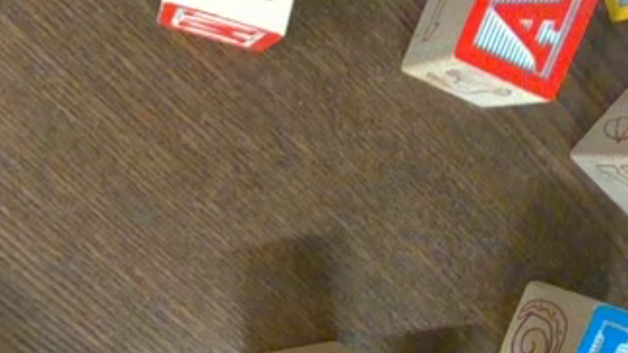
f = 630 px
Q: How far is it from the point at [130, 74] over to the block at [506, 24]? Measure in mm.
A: That's roughly 100 millimeters.
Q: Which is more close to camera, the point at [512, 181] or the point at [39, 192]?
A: The point at [39, 192] is the nearer one.
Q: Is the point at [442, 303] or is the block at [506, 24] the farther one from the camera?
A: The point at [442, 303], by depth.
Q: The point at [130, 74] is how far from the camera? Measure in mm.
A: I'd estimate 179 millimeters.
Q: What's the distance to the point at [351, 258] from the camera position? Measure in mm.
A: Around 199 millimeters.
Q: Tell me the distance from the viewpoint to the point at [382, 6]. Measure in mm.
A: It's roughly 199 millimeters from the lens.
